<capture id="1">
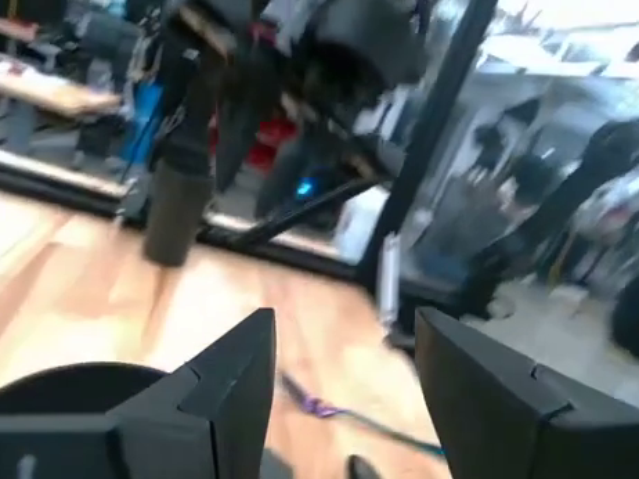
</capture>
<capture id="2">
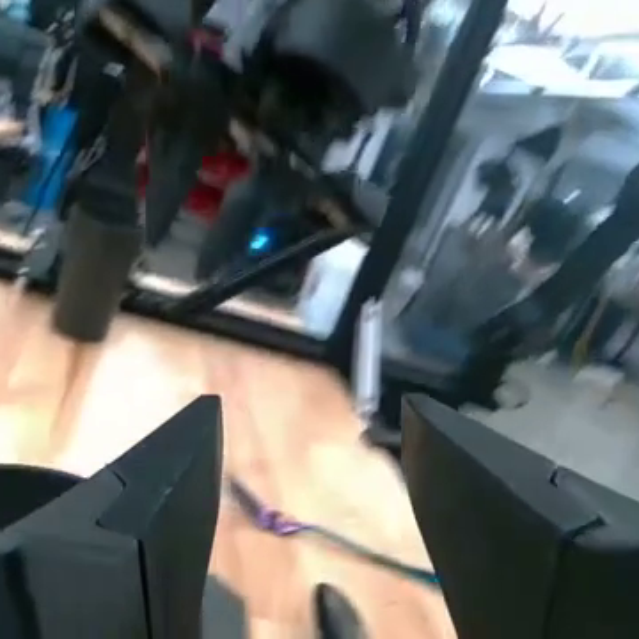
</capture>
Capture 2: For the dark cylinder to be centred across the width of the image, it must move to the right.
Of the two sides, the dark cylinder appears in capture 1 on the left.
